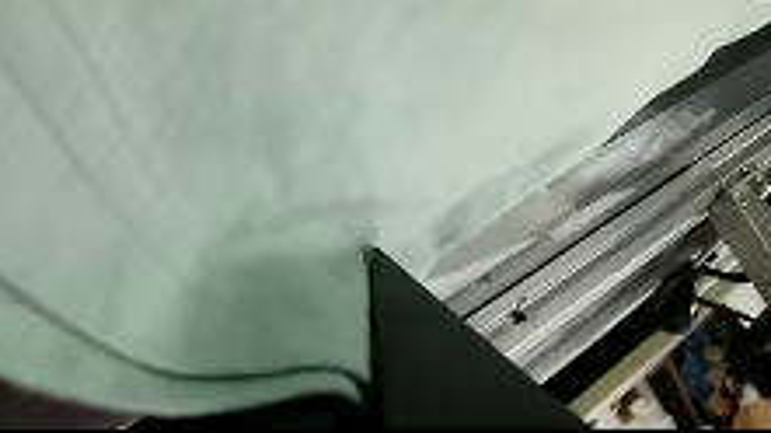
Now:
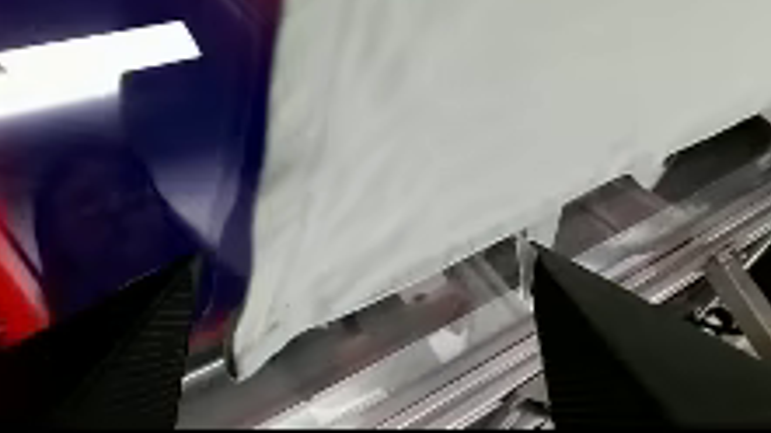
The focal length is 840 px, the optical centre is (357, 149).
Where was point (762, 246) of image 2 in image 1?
out of view
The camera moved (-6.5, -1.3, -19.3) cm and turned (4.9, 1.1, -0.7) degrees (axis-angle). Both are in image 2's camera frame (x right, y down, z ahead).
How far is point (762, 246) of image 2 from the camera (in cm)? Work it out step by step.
In image 1: out of view, so can't triangulate
Estimated depth ≈ 68.1 cm
